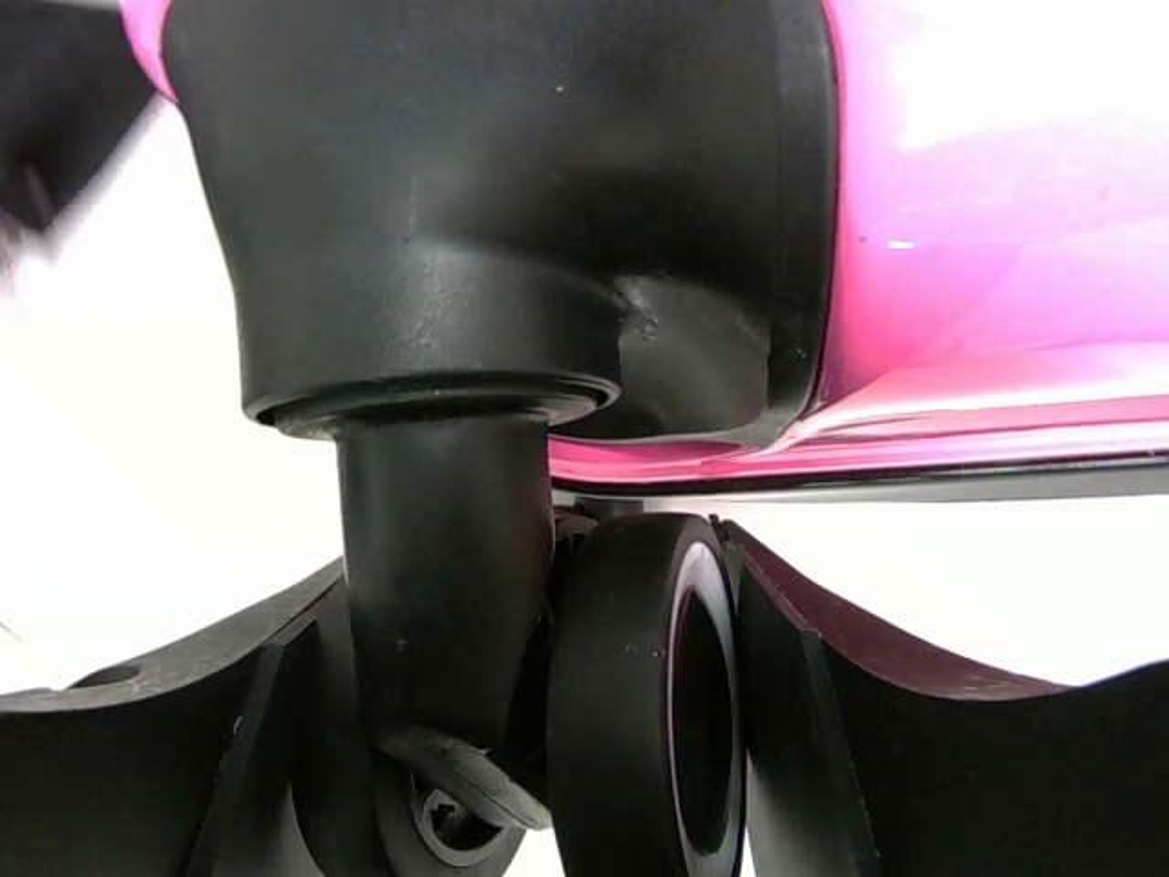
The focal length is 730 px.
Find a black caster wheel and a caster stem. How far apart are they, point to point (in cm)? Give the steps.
Black caster wheel: at (640, 702), depth ≈ 8.2 cm
Caster stem: at (448, 585), depth ≈ 8.5 cm
Gap in the image plane ≈ 2.6 cm
Depth gap = 8.5 − 8.2 = 0.3 cm
Distance = √(gap in the image plane² + depth gap²) = √(2.6² + 0.3²) = 2.6 cm
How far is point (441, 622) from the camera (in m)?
0.085
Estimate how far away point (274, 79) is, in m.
0.075
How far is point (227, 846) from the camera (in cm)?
7.2
